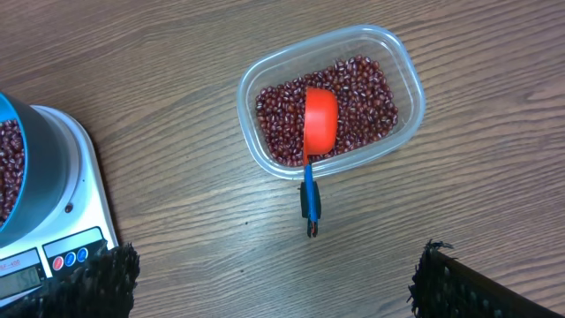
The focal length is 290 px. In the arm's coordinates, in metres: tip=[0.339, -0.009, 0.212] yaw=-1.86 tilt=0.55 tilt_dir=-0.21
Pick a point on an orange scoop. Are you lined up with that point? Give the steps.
Orange scoop: at (320, 113)
Going straight down, the gripper lands at: (291, 213)
Gap right in the picture ≈ 0.027 m
Gap up in the picture ≈ 0.092 m
Picture right, in the arm's axes = (cos(yaw), sin(yaw)) = (cos(-1.86), sin(-1.86)) = (-0.285, -0.958)
Picture up, in the arm's axes = (-sin(yaw), cos(yaw)) = (0.958, -0.285)
Move = gap right × picture right + gap up × picture up = 0.027 × (-0.285, -0.958) + 0.092 × (0.958, -0.285) = (0.080, -0.052) m
Goal = tip + move = (0.339, -0.009) + (0.080, -0.052) = (0.419, -0.061) m
Distance to move = √(0.080² + (-0.052)²) = 0.095 m
Lined up (within 0.02 m)? 0.095 ≥ 0.02, so no
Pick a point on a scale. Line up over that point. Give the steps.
Scale: at (44, 256)
Going straight down, the gripper lands at: (291, 213)
Gap right in the picture ≈ -0.266 m
Gap up in the picture ≈ -0.047 m
Picture right, in the arm's axes = (cos(yaw), sin(yaw)) = (cos(-1.86), sin(-1.86)) = (-0.285, -0.958)
Picture up, in the arm's axes = (-sin(yaw), cos(yaw)) = (0.958, -0.285)
Move = gap right × picture right + gap up × picture up = -0.266 × (-0.285, -0.958) + (-0.047) × (0.958, -0.285) = (0.031, 0.268) m
Goal = tip + move = (0.339, -0.009) + (0.031, 0.268) = (0.370, 0.259) m
Distance to move = √(0.031² + 0.268²) = 0.270 m
Lined up already (within 0.02 m)? 0.270 ≥ 0.02, so no
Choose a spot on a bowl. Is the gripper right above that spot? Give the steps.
Bowl: at (305, 57)
Going straight down, the gripper lands at: (291, 213)
Gap right in the picture ≈ 0.015 m
Gap up in the picture ≈ 0.150 m
Picture right, in the arm's axes = (cos(yaw), sin(yaw)) = (cos(-1.86), sin(-1.86)) = (-0.285, -0.958)
Picture up, in the arm's axes = (-sin(yaw), cos(yaw)) = (0.958, -0.285)
Move = gap right × picture right + gap up × picture up = 0.015 × (-0.285, -0.958) + 0.150 × (0.958, -0.285) = (0.139, -0.057) m
Goal = tip + move = (0.339, -0.009) + (0.139, -0.057) = (0.478, -0.066) m
Distance to move = √(0.139² + (-0.057)²) = 0.150 m
Lined up (within 0.02 m)? 0.150 ≥ 0.02, so no
